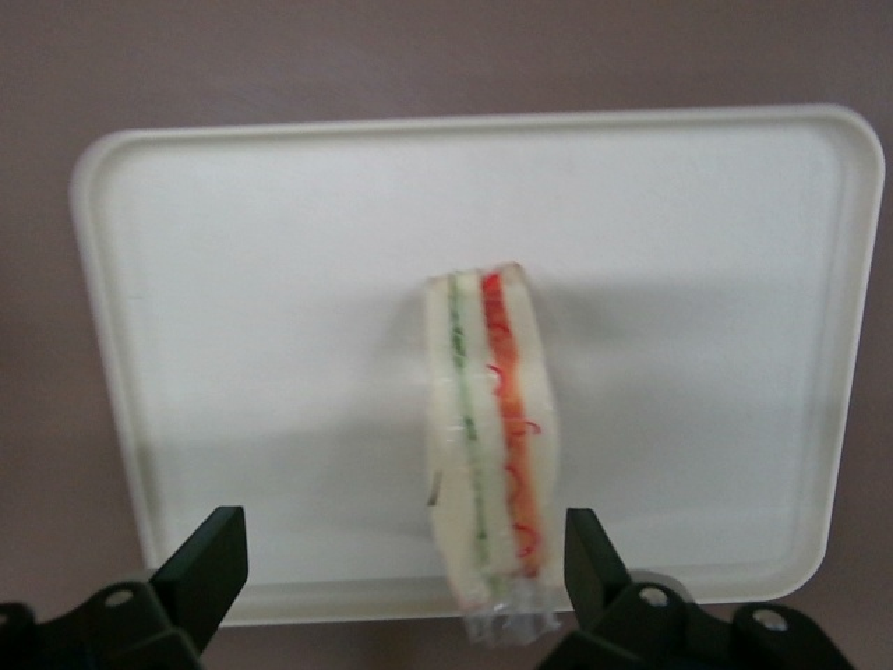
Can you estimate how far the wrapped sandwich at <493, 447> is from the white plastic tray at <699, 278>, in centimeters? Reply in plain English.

The straight-line distance between the white plastic tray at <699, 278> and the wrapped sandwich at <493, 447> is 14.0cm.

